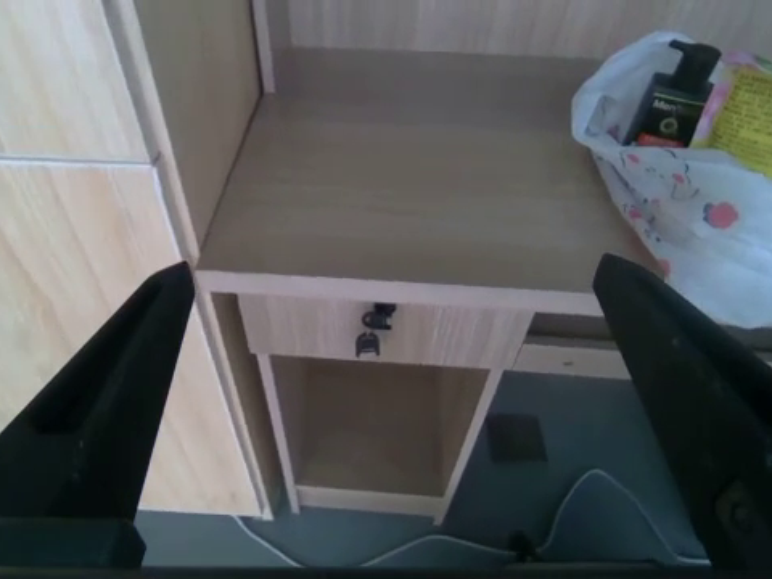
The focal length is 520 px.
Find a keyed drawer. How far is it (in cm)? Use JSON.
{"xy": [298, 327], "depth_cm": 53.1}
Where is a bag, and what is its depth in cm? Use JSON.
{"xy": [751, 243], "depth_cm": 37.5}
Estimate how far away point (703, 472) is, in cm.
9.0
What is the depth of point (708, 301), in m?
0.41
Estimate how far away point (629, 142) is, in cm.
52.9
